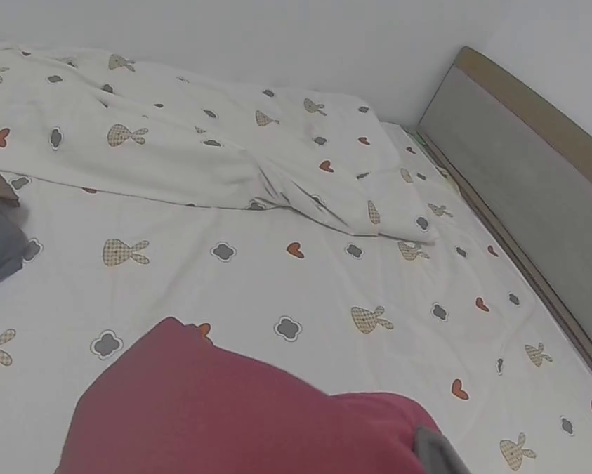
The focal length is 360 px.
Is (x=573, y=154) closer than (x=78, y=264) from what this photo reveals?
No

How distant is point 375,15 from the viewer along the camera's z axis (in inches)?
43.08

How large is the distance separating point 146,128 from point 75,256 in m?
0.312

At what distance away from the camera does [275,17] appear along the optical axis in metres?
1.038

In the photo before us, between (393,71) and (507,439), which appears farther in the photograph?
(393,71)

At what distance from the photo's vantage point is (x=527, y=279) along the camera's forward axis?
0.933 m

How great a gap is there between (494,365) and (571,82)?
987 millimetres

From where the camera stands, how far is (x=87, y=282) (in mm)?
568

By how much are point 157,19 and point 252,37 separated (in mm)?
283

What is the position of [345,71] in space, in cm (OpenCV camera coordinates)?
(15.2, -58.6, 122.6)

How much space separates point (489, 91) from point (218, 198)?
3.282ft

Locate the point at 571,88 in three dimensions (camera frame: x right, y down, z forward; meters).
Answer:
(0.885, -0.520, 0.935)

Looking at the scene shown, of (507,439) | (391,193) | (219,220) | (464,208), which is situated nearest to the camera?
(507,439)

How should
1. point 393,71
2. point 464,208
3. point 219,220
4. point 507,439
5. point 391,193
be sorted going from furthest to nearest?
point 393,71 > point 464,208 > point 391,193 > point 219,220 > point 507,439

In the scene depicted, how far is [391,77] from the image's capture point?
1.285 m

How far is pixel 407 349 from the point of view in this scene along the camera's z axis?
63.9cm

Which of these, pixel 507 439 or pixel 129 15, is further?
pixel 129 15

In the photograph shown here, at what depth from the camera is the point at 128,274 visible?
1.976 ft

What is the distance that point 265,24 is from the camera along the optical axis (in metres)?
1.044

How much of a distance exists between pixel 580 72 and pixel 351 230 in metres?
0.958

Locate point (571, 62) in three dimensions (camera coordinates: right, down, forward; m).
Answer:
(0.891, -0.618, 0.928)

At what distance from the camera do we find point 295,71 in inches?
46.39

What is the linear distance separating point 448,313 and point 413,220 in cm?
24.9
